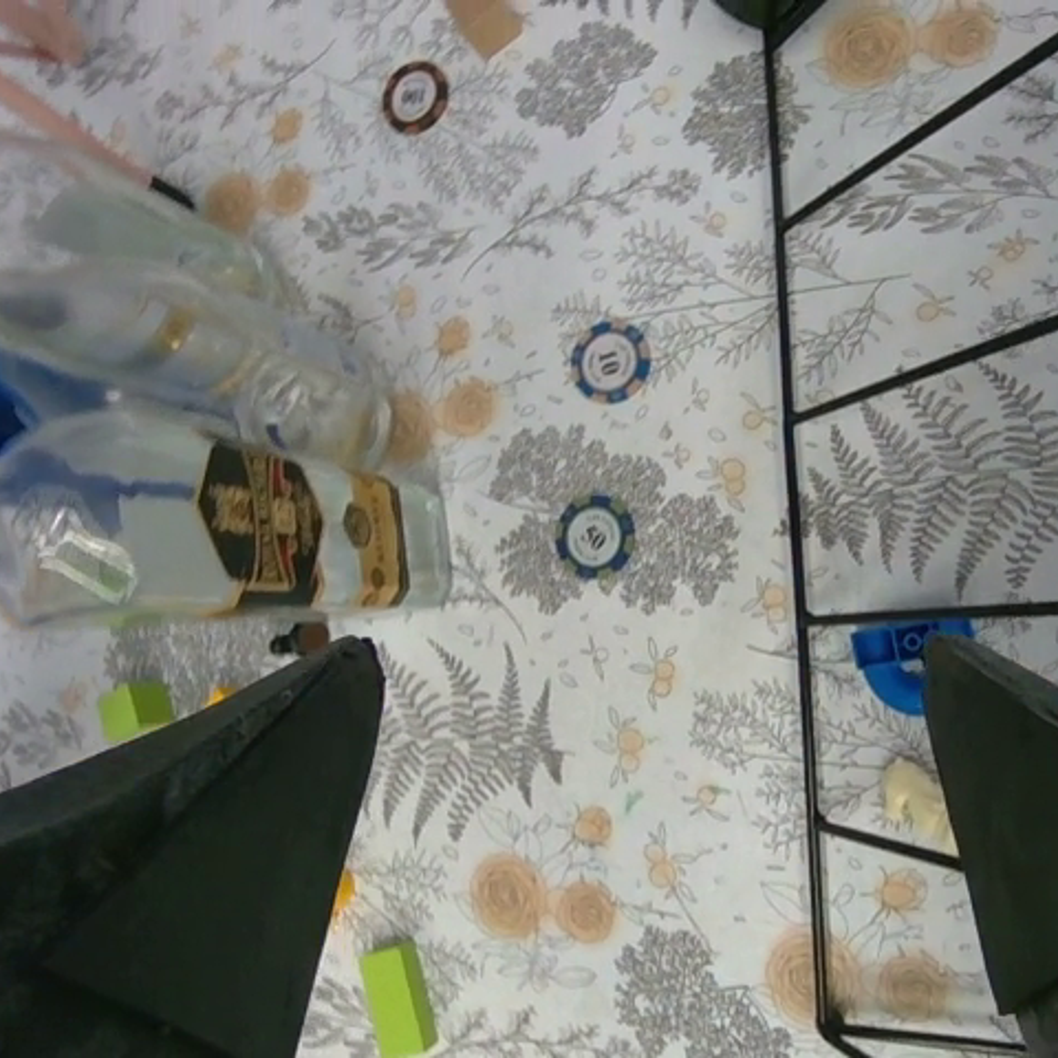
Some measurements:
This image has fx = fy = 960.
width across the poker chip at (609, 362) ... 3.9 centimetres.
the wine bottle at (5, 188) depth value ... 60.0 centimetres.
